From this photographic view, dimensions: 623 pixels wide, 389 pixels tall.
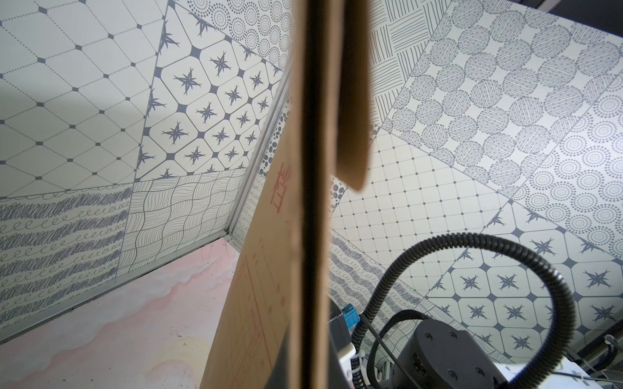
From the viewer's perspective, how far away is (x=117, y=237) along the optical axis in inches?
19.91

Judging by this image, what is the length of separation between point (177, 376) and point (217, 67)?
631 mm

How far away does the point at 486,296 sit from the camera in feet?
1.93

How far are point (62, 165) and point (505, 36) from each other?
89.9 cm

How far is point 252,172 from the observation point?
0.83 m

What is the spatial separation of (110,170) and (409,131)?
27.20 inches

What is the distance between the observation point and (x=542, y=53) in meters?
0.47

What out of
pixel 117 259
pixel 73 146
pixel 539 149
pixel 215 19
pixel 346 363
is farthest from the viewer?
pixel 117 259

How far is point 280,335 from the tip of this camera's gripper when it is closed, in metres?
0.02

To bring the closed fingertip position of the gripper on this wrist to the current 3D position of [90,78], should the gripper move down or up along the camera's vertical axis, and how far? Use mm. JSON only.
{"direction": "up", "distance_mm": 207}

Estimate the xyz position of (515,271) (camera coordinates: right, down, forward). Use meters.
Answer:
(0.528, 0.196, 0.552)

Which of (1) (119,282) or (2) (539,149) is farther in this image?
(1) (119,282)

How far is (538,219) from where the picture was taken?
1.695ft

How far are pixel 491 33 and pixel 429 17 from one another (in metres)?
0.14

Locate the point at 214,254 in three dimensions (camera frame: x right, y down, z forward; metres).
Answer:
(-0.319, 0.212, 0.753)

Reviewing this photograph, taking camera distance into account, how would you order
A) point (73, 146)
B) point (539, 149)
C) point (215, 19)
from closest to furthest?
point (73, 146)
point (215, 19)
point (539, 149)

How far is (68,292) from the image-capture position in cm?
47.7

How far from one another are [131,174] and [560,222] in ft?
3.15

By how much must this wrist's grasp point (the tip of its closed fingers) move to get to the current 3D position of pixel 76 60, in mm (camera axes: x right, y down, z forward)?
(-328, -222, 214)

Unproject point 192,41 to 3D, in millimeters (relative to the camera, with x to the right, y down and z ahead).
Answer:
(-224, -271, 426)

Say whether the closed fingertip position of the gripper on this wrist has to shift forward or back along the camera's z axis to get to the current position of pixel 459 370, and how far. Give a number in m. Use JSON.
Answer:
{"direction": "forward", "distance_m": 0.078}

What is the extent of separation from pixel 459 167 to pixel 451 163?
0.79 inches

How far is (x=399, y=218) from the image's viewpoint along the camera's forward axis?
2.112ft

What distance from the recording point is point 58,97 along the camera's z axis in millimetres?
313

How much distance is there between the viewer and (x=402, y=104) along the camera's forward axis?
59.5 cm

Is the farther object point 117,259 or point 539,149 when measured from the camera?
point 117,259

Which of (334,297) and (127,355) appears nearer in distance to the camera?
(127,355)
